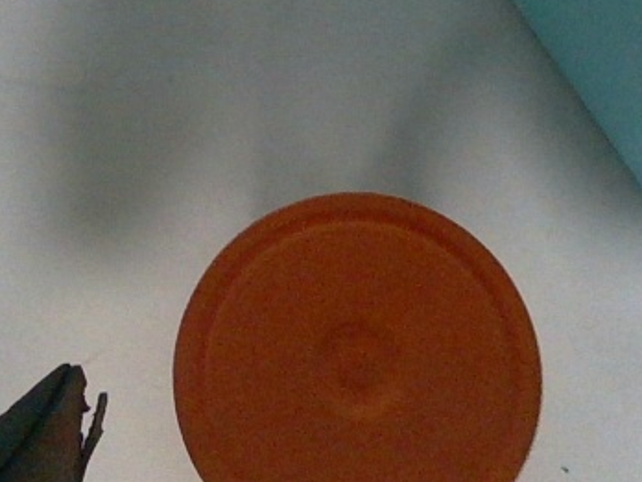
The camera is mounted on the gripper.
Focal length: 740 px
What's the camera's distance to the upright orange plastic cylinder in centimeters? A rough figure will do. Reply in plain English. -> The distance from the camera to the upright orange plastic cylinder comes out to 9 cm.
